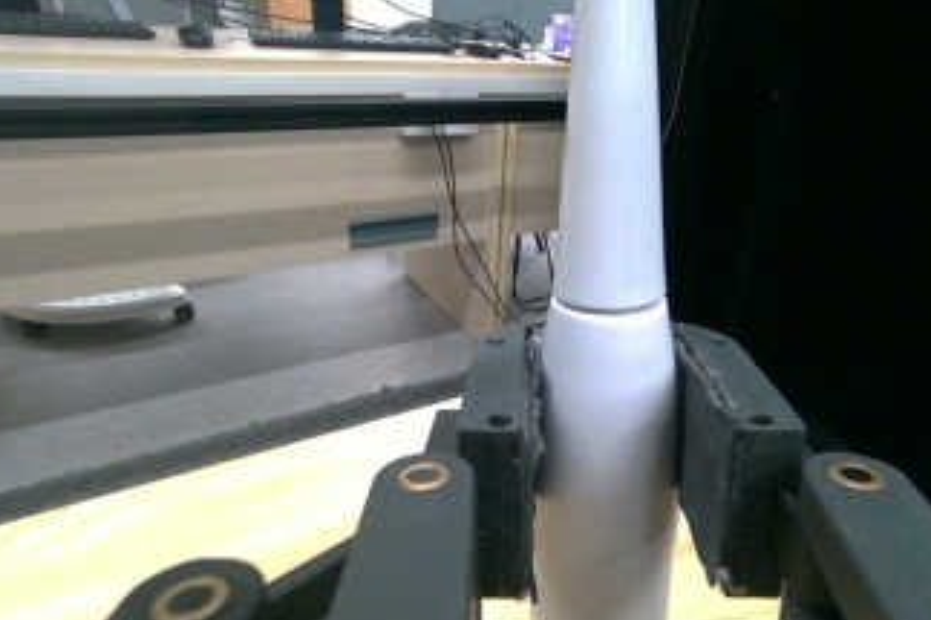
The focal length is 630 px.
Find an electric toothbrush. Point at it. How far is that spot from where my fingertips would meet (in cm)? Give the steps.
Where the fingertips would meet: at (592, 354), depth ≈ 11.2 cm
Electric toothbrush: at (612, 387), depth ≈ 9.1 cm
Forward = object depth − fingertip depth = 9.1 − 11.2 = -2.1 cm
Right of the fingertips ≈ 0.1 cm
Down from the fingertips ≈ 0.5 cm
Straight-line distance = √(forward² + right² + down²) = √((-2.1)² + 0.1² + 0.5²) = 2.2 cm
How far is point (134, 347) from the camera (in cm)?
161.8
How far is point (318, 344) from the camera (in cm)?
170.7
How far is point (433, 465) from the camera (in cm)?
7.2
